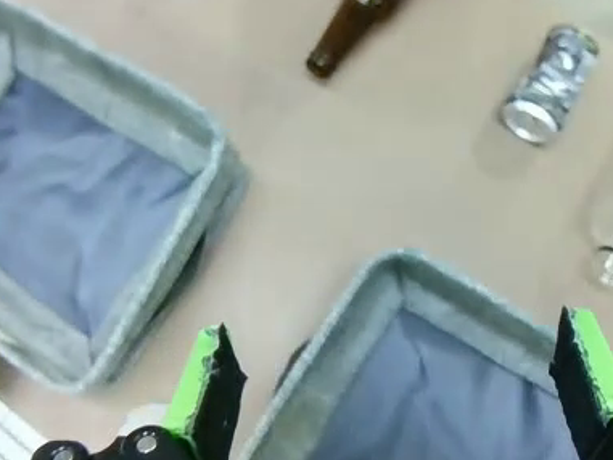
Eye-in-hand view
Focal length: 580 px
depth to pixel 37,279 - 43.5 cm
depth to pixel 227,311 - 45.2 cm
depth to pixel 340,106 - 49.7 cm
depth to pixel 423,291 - 43.3 cm
